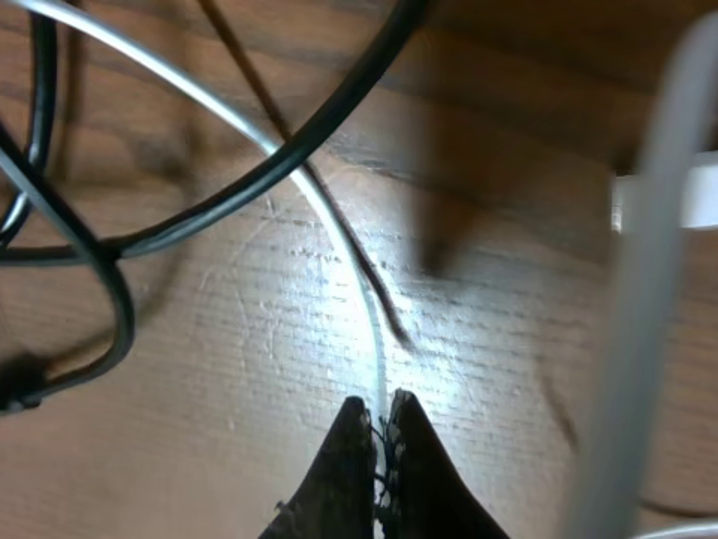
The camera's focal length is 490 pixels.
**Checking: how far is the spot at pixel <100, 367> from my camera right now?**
Roughly 5.8 in.

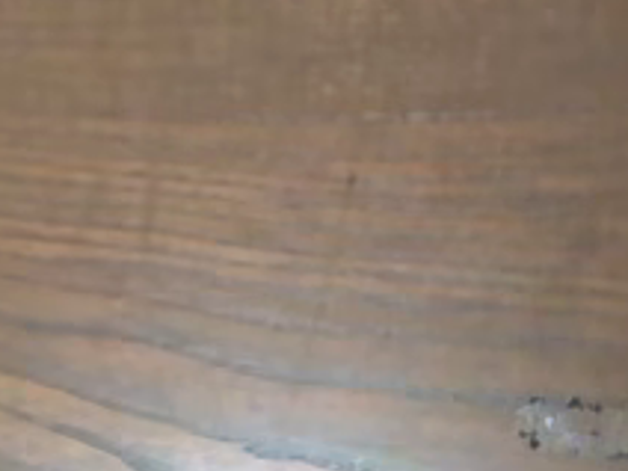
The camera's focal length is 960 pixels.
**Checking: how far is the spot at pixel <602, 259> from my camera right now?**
Roughly 11.6 in.

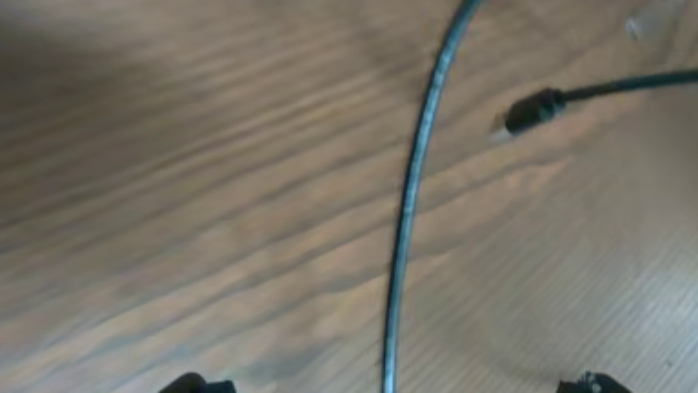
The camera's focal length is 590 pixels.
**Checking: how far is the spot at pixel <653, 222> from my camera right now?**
Roughly 13.2 in.

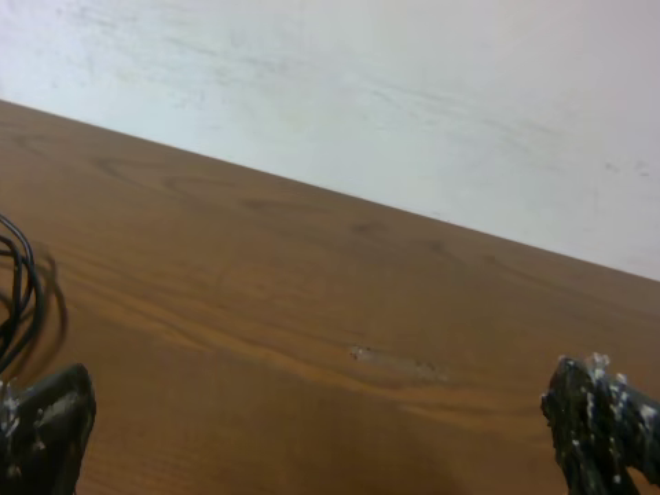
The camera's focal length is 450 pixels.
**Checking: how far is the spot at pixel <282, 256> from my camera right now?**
Roughly 18.0 in.

